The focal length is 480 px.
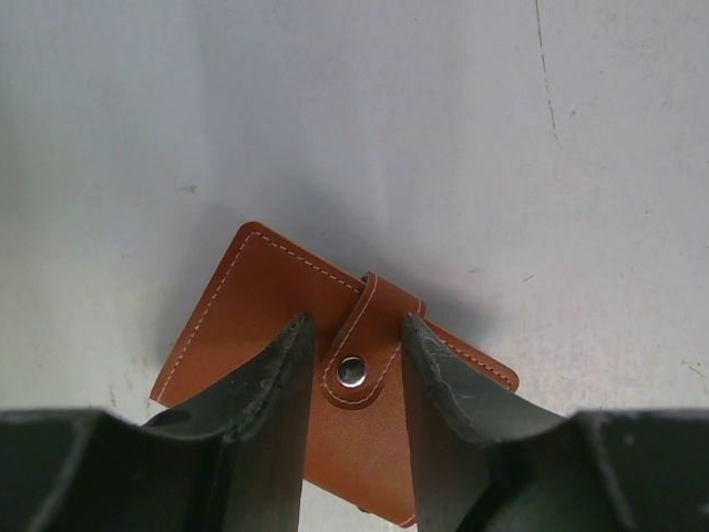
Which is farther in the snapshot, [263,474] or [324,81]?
[324,81]

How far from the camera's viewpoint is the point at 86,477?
32mm

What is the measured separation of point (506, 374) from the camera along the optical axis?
0.533ft

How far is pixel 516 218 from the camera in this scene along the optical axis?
0.160 meters

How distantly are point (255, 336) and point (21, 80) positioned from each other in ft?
0.363

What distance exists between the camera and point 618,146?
0.153 meters

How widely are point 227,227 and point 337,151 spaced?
0.150 feet

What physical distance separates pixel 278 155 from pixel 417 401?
3.68 inches

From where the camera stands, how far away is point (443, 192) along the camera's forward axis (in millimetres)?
158

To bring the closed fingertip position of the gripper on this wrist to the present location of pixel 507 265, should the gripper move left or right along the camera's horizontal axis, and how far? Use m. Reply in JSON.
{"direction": "right", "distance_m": 0.053}

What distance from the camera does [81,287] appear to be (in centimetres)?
17.2

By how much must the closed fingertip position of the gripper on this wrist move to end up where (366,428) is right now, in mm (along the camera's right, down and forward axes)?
(3, 37, 14)

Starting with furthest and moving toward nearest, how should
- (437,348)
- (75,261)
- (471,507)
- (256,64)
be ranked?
1. (75,261)
2. (256,64)
3. (437,348)
4. (471,507)

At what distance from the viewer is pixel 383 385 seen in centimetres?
16.0

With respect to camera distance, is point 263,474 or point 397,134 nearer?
point 263,474

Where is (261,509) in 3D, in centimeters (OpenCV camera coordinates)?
(-1.4, 3.6, 7.0)

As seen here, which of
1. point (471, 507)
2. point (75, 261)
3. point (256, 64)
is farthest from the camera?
point (75, 261)

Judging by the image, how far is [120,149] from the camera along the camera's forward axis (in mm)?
158

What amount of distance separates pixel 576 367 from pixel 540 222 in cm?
5.8

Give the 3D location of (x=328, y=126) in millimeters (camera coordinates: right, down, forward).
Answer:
(-8, -45, 154)

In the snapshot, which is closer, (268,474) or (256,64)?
(268,474)

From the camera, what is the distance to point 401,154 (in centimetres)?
15.5

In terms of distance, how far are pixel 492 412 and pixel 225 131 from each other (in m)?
0.123

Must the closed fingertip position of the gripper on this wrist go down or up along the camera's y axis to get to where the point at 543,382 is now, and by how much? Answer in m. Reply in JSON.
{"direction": "down", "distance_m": 0.026}

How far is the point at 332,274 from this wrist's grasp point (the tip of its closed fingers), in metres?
0.019

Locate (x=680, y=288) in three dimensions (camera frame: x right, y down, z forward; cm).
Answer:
(11.6, 0.8, 16.6)

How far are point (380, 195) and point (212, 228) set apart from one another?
0.059m
